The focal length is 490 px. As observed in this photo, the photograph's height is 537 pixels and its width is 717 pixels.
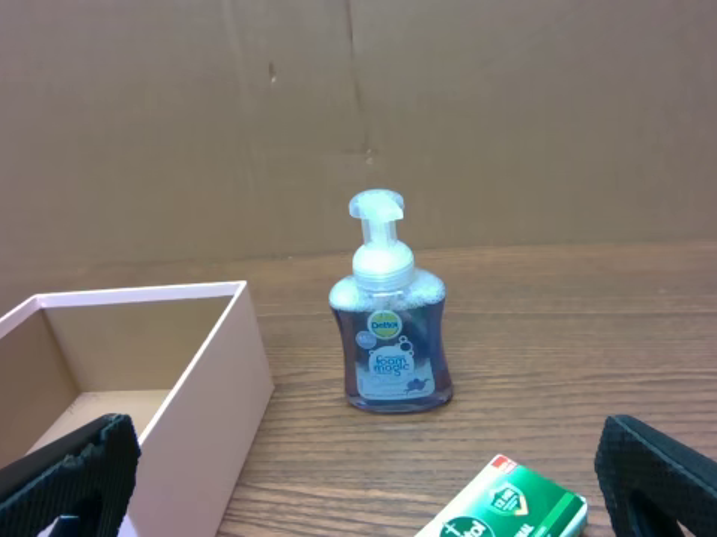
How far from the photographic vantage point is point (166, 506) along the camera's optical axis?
9.48 inches

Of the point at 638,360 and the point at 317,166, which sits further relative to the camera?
the point at 317,166

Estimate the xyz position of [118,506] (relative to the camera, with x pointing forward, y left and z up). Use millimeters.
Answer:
(90, 45, -44)

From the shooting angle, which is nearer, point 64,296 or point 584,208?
point 64,296

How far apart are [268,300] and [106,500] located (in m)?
0.475

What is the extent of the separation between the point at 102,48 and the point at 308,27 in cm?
25.7

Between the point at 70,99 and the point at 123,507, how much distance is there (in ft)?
2.182

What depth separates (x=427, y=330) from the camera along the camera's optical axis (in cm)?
33.4

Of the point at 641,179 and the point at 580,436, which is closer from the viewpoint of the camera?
the point at 580,436

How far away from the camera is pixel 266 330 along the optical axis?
50.0cm

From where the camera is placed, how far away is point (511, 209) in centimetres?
57.2

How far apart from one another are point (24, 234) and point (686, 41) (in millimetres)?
880

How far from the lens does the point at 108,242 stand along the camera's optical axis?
704 mm

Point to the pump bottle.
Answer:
(393,336)

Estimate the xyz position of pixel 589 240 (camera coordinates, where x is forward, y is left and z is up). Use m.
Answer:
(0.572, -0.274, 0.033)

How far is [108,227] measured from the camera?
69.3 cm

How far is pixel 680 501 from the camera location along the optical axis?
0.071m

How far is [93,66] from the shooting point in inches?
23.12
